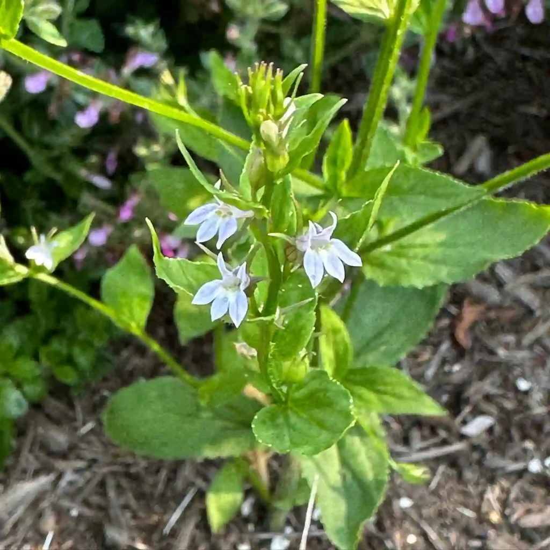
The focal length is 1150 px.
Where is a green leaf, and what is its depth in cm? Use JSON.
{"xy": [178, 421], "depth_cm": 27.9}
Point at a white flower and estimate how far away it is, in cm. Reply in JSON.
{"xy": [325, 253], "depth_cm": 20.6}
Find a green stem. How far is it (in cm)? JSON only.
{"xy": [118, 323], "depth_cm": 25.6}
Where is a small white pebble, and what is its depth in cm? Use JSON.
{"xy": [477, 426], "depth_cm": 33.0}
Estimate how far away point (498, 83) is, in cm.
38.2
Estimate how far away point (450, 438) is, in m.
0.33
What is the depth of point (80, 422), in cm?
33.1
